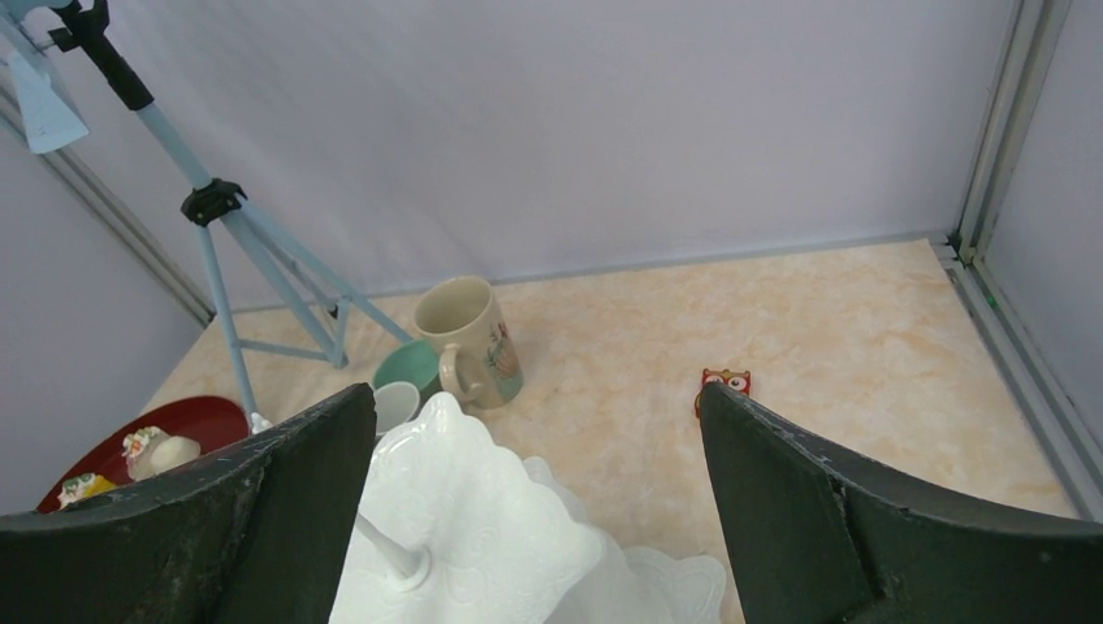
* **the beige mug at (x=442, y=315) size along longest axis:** 15.5 centimetres.
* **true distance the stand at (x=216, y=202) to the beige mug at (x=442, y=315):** 25.6 centimetres.
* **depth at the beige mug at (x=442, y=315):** 63.4 centimetres.
